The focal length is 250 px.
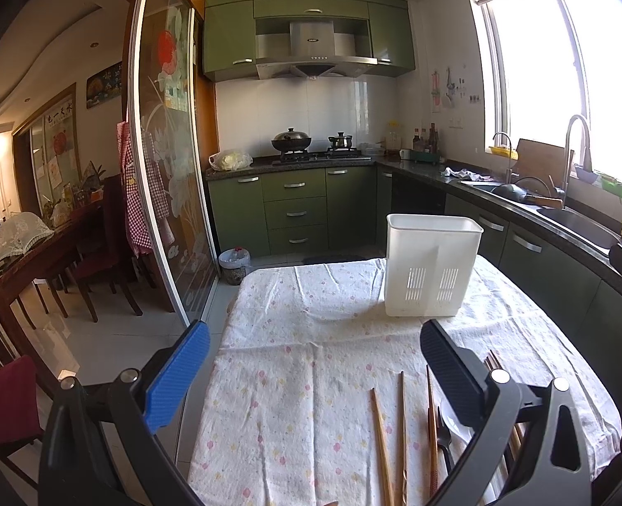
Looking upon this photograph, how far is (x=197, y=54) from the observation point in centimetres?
138.7

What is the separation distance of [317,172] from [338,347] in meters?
1.626

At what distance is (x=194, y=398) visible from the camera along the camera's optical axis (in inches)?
37.08

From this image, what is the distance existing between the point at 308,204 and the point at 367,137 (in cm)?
100.7

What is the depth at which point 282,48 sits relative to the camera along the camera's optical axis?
1.759m

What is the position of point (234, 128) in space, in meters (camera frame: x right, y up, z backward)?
(-0.699, 1.139, -2.055)

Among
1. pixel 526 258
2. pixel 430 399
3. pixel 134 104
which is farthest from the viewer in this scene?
pixel 134 104

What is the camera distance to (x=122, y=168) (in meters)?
1.025

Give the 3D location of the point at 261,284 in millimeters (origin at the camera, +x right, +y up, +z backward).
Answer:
(-103, -65, -521)

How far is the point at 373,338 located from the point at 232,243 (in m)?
1.789

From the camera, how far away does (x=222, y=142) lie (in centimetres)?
209.5

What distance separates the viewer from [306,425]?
0.239m

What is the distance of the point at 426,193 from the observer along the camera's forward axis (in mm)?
1202

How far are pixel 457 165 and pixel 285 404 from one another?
1.840m

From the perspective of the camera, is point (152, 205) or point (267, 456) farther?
point (152, 205)

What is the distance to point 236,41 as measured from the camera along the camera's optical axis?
1.410m

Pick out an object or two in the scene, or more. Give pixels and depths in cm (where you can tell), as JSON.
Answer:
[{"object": "flowered cloth", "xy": [301, 394], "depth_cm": 27.9}, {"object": "glass sliding door", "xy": [168, 179]}, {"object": "stove", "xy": [313, 154], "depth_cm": 206.0}, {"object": "dark fork", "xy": [443, 435], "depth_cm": 19.8}, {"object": "white plastic utensil holder", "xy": [431, 266], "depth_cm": 34.3}]

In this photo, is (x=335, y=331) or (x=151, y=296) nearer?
(x=335, y=331)
